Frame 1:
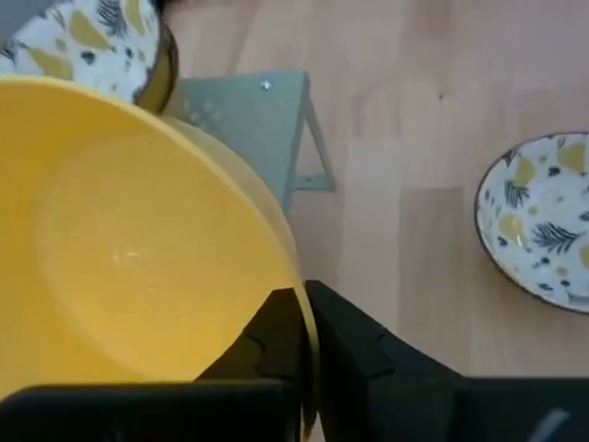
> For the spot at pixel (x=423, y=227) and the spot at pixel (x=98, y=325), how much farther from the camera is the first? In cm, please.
Roughly 19.1 centimetres.
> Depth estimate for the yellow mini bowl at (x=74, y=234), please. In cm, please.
I'd say 12.8 centimetres.
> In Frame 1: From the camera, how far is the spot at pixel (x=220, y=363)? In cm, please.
Close to 6.3 centimetres.
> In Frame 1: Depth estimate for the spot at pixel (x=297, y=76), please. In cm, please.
24.0 centimetres.
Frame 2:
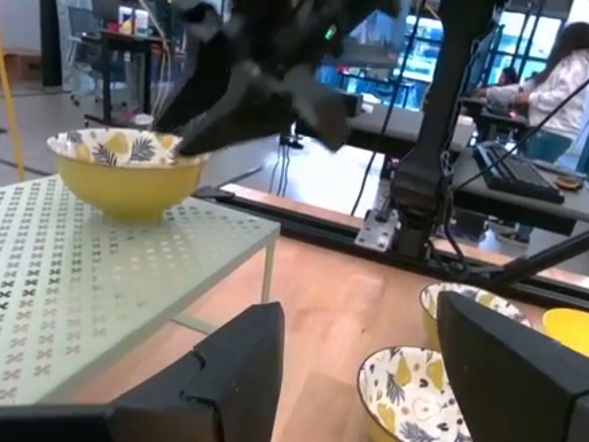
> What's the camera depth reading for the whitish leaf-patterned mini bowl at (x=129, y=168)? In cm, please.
Somewhere near 30.2 centimetres.
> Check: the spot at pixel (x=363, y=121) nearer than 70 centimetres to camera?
No.
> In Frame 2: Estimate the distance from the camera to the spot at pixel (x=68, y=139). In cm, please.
Maybe 35.6 centimetres.
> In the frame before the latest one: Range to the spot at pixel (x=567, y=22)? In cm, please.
Estimated at 37.0 centimetres.
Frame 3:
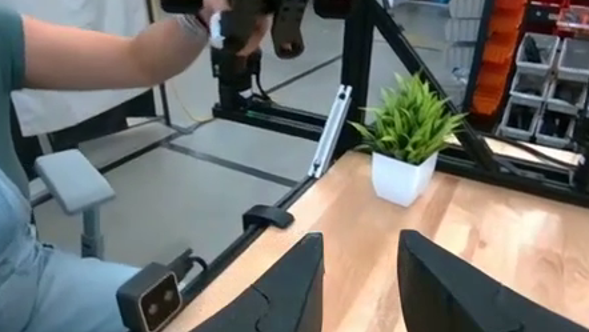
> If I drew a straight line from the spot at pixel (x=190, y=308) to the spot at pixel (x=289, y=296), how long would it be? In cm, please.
Roughly 37.1 centimetres in a straight line.
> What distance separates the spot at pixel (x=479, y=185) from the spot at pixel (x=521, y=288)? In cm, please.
Around 20.8 centimetres, point to point.
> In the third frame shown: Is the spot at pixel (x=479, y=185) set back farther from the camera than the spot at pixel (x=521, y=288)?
Yes.
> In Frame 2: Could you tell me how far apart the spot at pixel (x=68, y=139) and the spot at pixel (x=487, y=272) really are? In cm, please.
Best guess: 56.0 centimetres.
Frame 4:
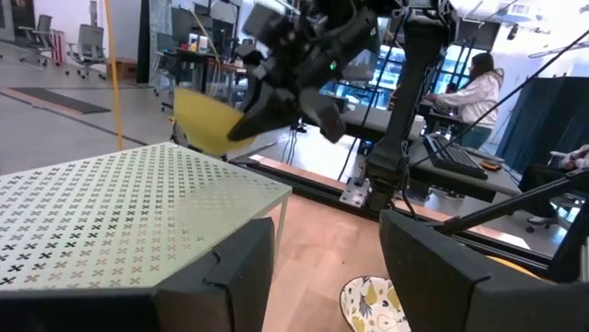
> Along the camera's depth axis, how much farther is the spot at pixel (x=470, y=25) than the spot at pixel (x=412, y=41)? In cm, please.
Estimated 403.3 centimetres.
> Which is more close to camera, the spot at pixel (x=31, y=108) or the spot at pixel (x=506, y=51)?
The spot at pixel (x=31, y=108), it seems.
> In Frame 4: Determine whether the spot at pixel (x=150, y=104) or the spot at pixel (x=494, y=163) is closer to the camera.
That's the spot at pixel (x=494, y=163).
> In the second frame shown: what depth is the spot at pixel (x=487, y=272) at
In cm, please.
The depth is 62.9 centimetres.
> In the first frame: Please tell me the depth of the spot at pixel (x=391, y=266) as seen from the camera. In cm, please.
Depth: 32.0 centimetres.
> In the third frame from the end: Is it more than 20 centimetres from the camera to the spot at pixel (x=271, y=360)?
No.
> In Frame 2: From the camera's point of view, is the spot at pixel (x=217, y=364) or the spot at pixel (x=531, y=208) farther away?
The more distant is the spot at pixel (x=531, y=208).
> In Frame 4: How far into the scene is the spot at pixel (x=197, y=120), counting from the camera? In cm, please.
Its depth is about 34.1 centimetres.
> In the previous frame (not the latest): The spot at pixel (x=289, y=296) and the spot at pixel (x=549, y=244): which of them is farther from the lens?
That would be the spot at pixel (x=549, y=244).
